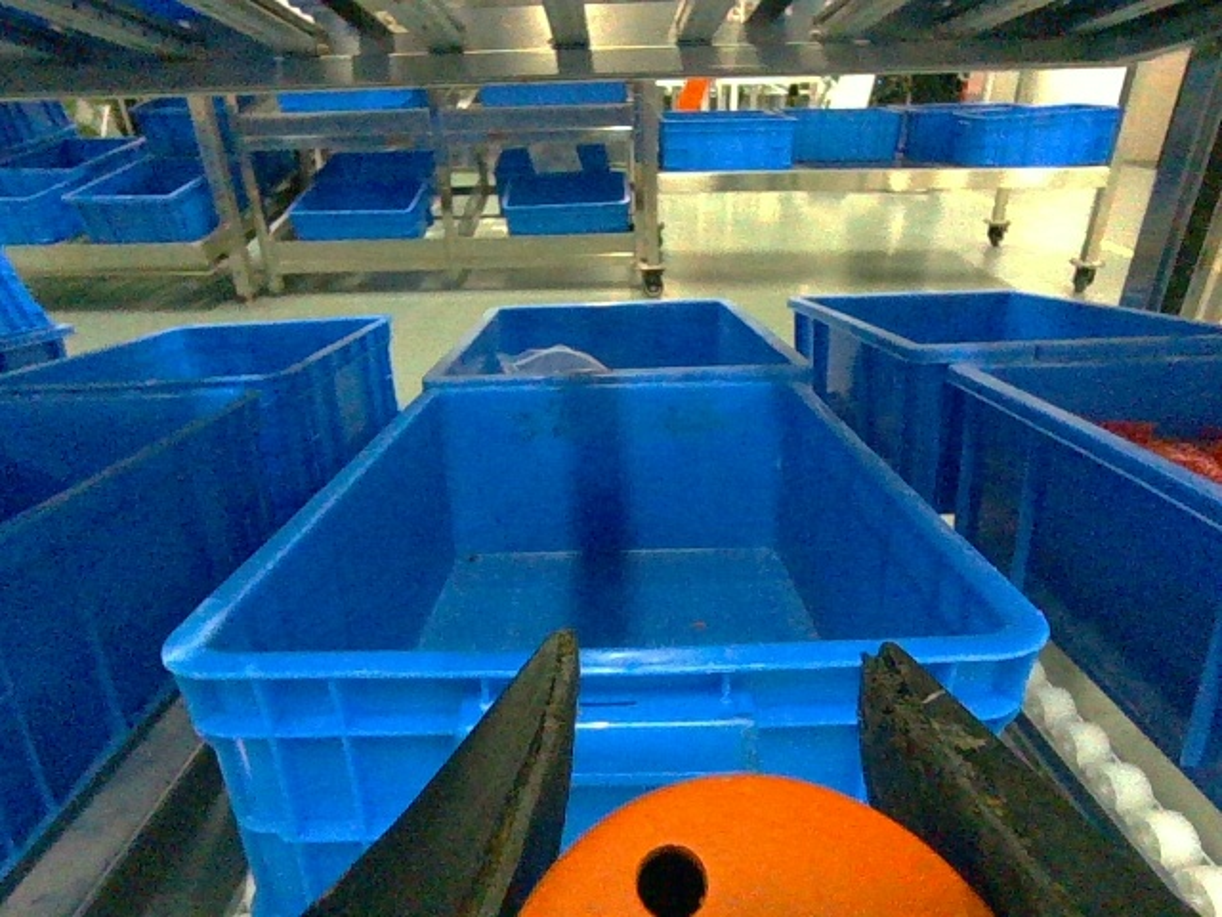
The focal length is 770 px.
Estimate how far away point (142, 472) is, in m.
0.52
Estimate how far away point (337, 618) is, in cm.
42.1
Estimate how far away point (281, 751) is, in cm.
28.4
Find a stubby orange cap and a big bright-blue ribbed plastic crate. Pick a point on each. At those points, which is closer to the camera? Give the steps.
Stubby orange cap: at (737, 851), depth ≈ 6.4 cm
Big bright-blue ribbed plastic crate: at (613, 661), depth ≈ 26.9 cm
Compare the depths: 6.4 < 26.9
Closer: stubby orange cap
